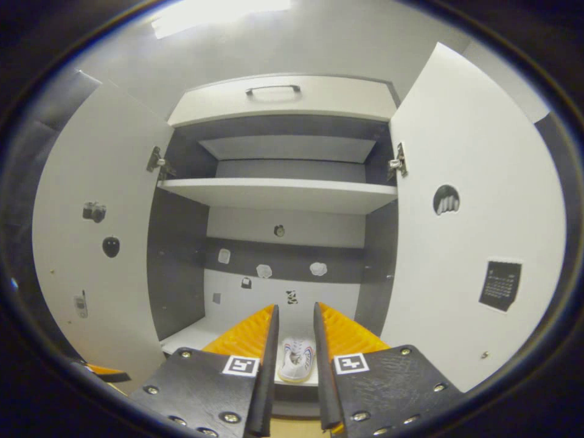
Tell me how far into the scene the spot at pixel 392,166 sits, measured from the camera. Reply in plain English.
From the lens, the spot at pixel 392,166 is about 0.284 m away.
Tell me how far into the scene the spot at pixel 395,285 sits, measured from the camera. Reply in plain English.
From the lens, the spot at pixel 395,285 is about 0.266 m away.
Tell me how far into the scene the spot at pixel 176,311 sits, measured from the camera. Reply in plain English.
From the lens, the spot at pixel 176,311 is about 0.395 m away.
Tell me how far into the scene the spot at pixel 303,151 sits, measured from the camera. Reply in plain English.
From the lens, the spot at pixel 303,151 is about 0.498 m away.
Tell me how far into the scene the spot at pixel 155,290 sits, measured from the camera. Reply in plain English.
From the lens, the spot at pixel 155,290 is about 0.329 m away.
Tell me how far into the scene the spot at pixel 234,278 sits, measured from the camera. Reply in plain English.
From the lens, the spot at pixel 234,278 is about 0.562 m away.
